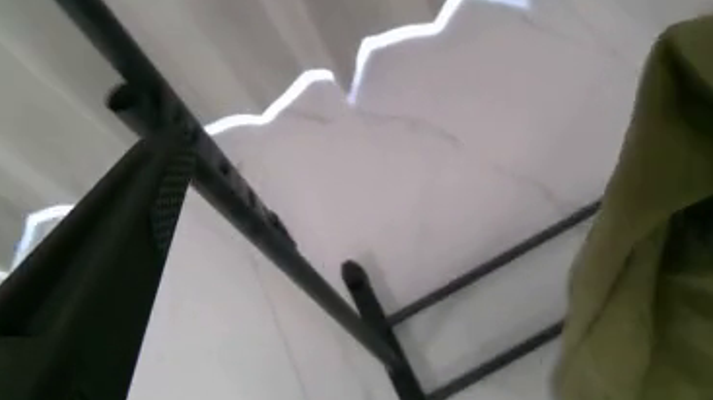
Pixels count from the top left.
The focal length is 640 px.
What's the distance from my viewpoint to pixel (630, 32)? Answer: Approx. 1.21 metres
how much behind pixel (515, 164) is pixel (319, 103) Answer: Approx. 0.20 metres
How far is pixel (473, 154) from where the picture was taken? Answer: Approx. 1.18 metres
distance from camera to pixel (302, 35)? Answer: Approx. 1.25 metres
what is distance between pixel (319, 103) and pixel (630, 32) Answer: Approx. 0.65 metres
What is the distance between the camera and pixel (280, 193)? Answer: Approx. 1.26 metres
